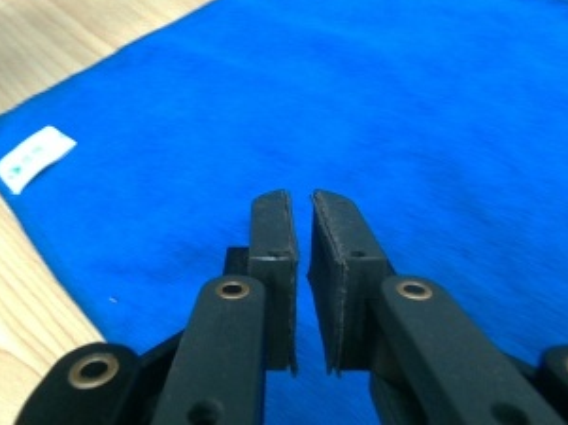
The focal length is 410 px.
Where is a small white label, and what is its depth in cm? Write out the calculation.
Location: (42, 150)
Edge pixels: (4, 180), (61, 133)
Apparent size = √((61 − 4)² + (180 − 133)²) = 74 px
Physical size ≈ 3.4 cm
Depth = focal length × physical size ÷ apparent size = 410 × 3.4 ÷ 74 = 18.8 cm
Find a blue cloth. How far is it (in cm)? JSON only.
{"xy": [448, 95], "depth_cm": 20.1}
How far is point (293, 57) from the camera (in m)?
0.23
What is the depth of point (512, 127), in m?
0.19
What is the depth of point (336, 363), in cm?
7.8
